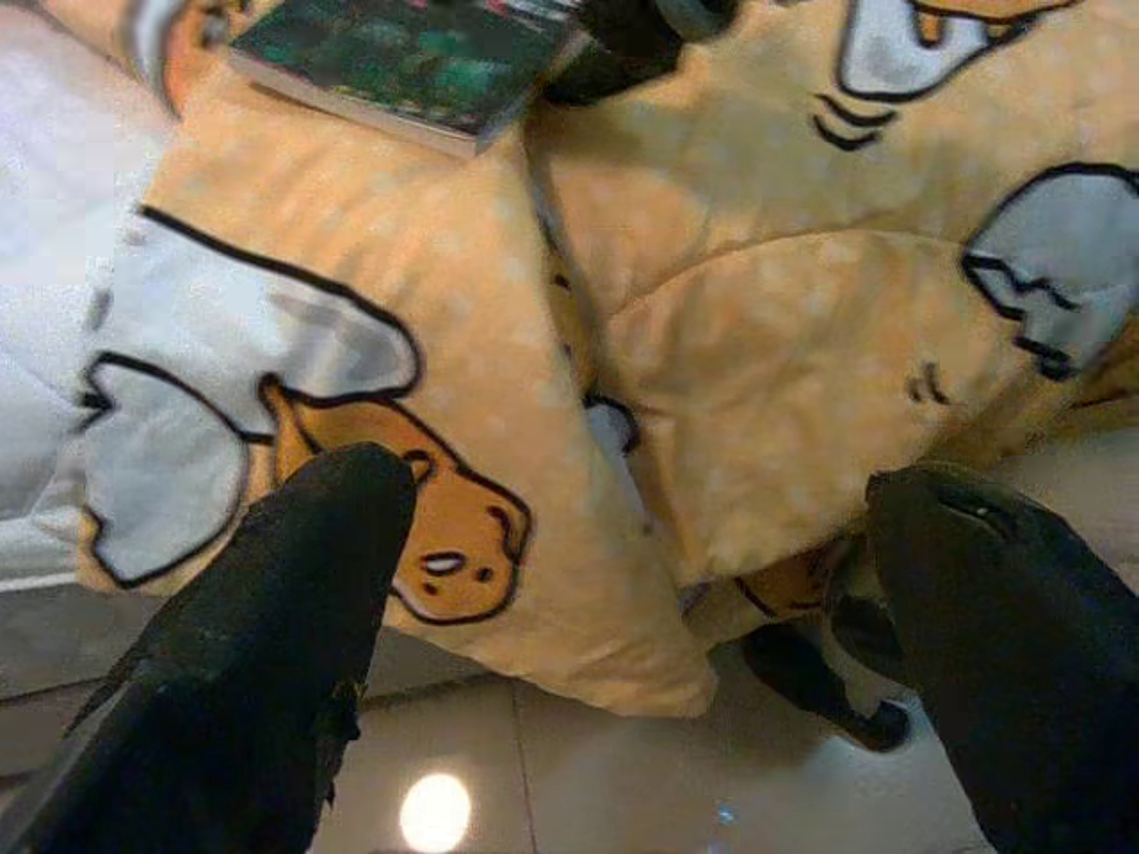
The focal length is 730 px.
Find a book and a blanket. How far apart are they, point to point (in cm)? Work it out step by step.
Book: pixel (436, 72), depth ≈ 33.3 cm
Blanket: pixel (643, 337), depth ≈ 35.7 cm
Difference in the image plane ≈ 15.4 cm
Depth difference = 35.7 − 33.3 = 2.4 cm
Total distance = √(difference in the image plane² + depth difference²) = √(15.4² + 2.4²) = 15.6 cm
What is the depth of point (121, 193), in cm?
36.7
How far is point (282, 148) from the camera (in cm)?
32.9
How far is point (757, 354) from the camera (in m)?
0.372
